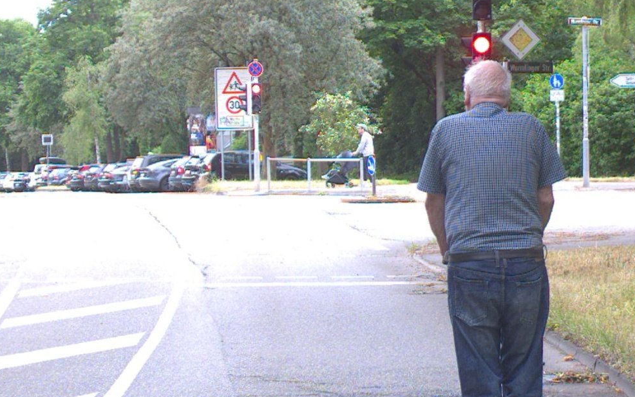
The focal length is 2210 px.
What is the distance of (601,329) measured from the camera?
16.4 meters

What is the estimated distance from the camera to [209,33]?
7061 cm

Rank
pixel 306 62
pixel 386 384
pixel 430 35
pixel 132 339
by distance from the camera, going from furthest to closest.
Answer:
pixel 430 35 → pixel 306 62 → pixel 132 339 → pixel 386 384

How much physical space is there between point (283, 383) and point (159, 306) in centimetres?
769

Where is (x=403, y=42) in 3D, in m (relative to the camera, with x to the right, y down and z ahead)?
(3.09, -5.58, 79.36)

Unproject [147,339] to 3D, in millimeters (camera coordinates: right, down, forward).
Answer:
(-1413, 1169, 18461)

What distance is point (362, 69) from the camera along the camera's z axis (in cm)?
7026

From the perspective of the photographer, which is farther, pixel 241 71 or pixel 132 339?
pixel 241 71

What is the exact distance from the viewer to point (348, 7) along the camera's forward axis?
70.0 meters

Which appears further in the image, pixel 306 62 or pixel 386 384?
pixel 306 62

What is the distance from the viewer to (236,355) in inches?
680

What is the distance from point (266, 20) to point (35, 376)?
53.7 metres

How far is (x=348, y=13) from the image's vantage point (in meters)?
69.8

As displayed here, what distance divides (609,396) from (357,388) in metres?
1.69

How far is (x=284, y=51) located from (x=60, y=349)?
52404 millimetres

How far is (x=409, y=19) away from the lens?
7952cm

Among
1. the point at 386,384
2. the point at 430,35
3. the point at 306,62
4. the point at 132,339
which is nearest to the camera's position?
the point at 386,384

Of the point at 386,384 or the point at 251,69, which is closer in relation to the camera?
the point at 386,384

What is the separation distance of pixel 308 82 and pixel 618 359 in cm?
5370

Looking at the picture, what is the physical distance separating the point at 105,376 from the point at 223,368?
101 cm

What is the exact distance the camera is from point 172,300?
23432 millimetres

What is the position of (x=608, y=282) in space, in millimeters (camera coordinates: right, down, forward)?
(2697, 773, 20336)

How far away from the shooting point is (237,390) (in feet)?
47.5
